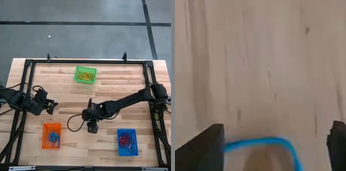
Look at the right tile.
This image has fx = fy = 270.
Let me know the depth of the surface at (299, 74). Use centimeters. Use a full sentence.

The depth of the surface at (299, 74) is 15.5 centimeters.

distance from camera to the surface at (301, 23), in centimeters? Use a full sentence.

Looking through the camera, the surface at (301, 23) is about 15.7 centimeters away.

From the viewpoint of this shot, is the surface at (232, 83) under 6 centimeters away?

Nope.

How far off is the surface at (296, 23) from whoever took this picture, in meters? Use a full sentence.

Seen from the camera, the surface at (296, 23) lies at a depth of 0.157 meters.

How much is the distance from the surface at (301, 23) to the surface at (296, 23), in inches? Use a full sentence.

Measured point to point, the surface at (301, 23) and the surface at (296, 23) are 0.1 inches apart.

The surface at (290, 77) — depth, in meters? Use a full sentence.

The distance from the camera to the surface at (290, 77) is 0.155 meters.

